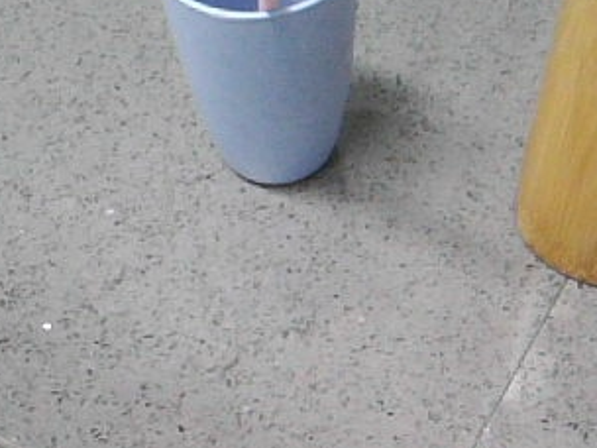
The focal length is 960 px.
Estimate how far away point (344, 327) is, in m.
0.397
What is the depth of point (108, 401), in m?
0.380
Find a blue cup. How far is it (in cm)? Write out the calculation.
Location: (268, 71)
Edges: (173, 34), (352, 34)
Apparent size = 352 - 173 = 179 px
Physical size ≈ 6.8 cm
Depth = focal length · physical size / apparent size = 960 · 6.8 / 179 = 36.5 cm
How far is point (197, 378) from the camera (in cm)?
38.5
